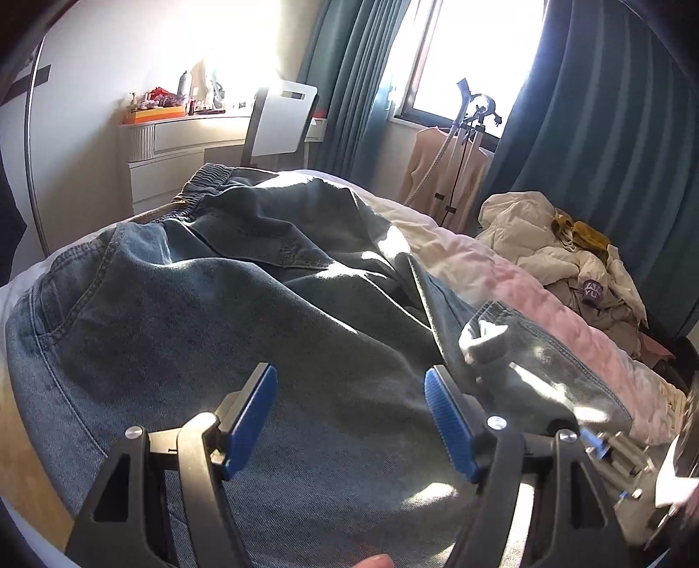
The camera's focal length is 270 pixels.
### Q: distance between point (x=439, y=230) and point (x=531, y=424)? Give it in inches.
14.4

### What's the camera's distance to point (x=205, y=248)? Give it in inches.
8.7

### Depth of point (x=410, y=430) from the viewer? Give it in inches.
6.7

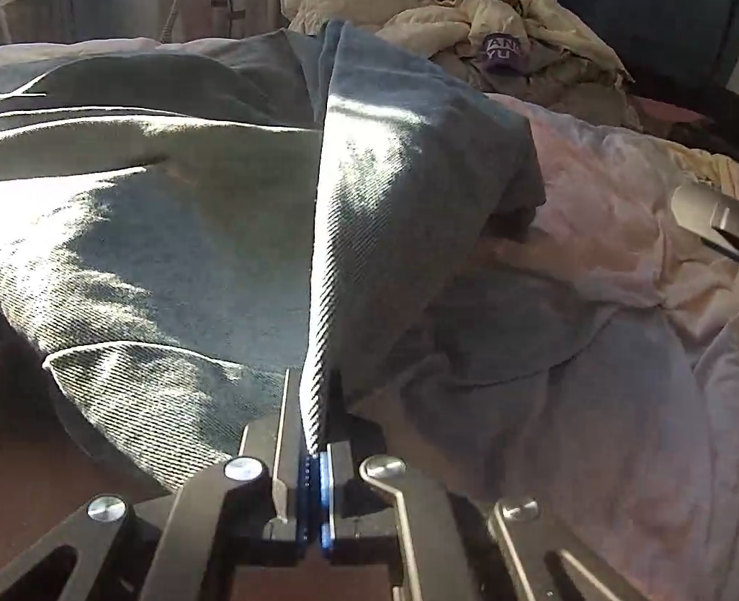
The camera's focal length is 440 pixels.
### Q: distance between point (x=94, y=464) and point (x=389, y=226)? Give it in inches.
6.1

### What's the camera's distance to point (x=389, y=226)? Give it in inches.
5.9

### Depth of point (x=233, y=21) from the viewer? Give it in inches.
39.5

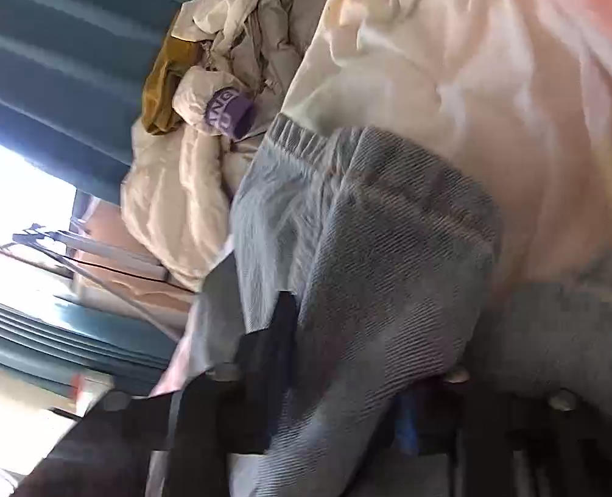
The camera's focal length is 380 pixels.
### Q: distance between point (x=469, y=402) and point (x=76, y=394)? Give it in inches.
79.5

### What's the camera's distance to point (x=220, y=179)? Give it in inches.
29.3

### Depth of point (x=76, y=394) from the viewer? Give it in inches.
60.1

